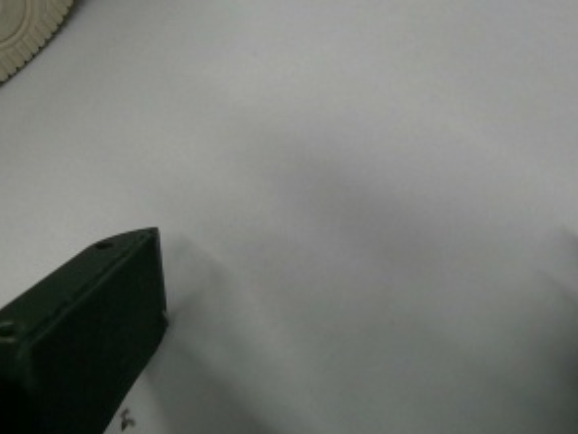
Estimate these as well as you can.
What's the distance to the surface at (412, 368) from the camera position? Reply in plain English.
It's about 9.5cm away.

Report the depth difference of the surface at (548, 23) with respect to the surface at (177, 218). Reply in plain English.
2.1cm, approximately.

Which has the lower depth value, the surface at (270, 207) or the surface at (359, 9)? Reply in plain English.
The surface at (270, 207) is in front.

What's the z-distance of the surface at (286, 414) from the camera? Reply in plain English.
8.4cm from the camera.

